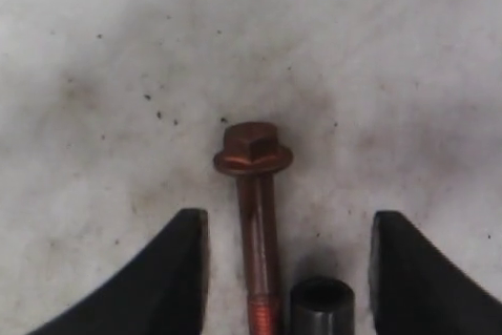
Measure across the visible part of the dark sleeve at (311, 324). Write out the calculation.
Real span ≈ 1.8 cm
Edges: (289, 324), (354, 324)
Span in the image = 354 − 289 = 65 px
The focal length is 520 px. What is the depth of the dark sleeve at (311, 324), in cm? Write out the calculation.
Depth = focal length × real span ÷ span in the image = 520 × 1.8 ÷ 65 = 14.4 cm
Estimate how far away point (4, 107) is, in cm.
13.4
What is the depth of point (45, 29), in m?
0.132
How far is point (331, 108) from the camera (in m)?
0.147
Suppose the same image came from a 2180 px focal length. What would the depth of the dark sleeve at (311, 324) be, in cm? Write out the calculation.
Depth = focal length × real span ÷ span in the image = 2180 × 1.8 ÷ 65 = 60.4 cm
